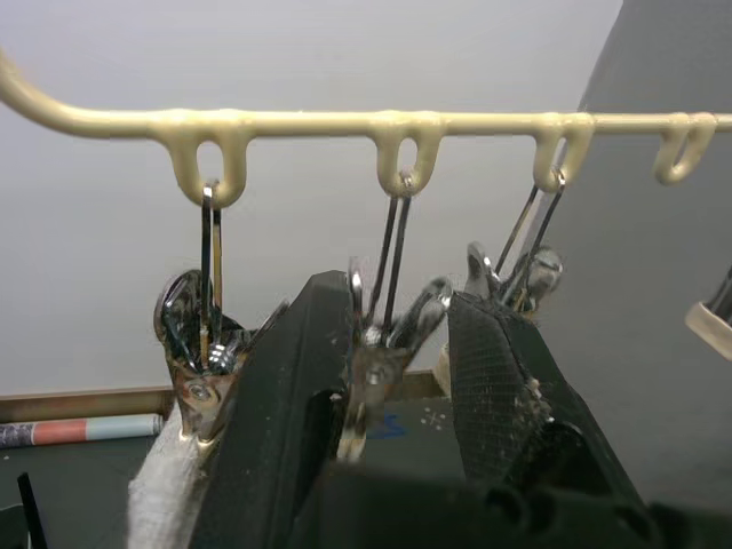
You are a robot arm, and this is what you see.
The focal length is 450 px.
From where the picture was taken, the spot at (508, 360) is about 7.5 cm away.
The estimated depth of the spot at (392, 137) from the camera is 11.0 cm.
Seen from the camera, the spot at (335, 371) lies at a depth of 6.8 cm.
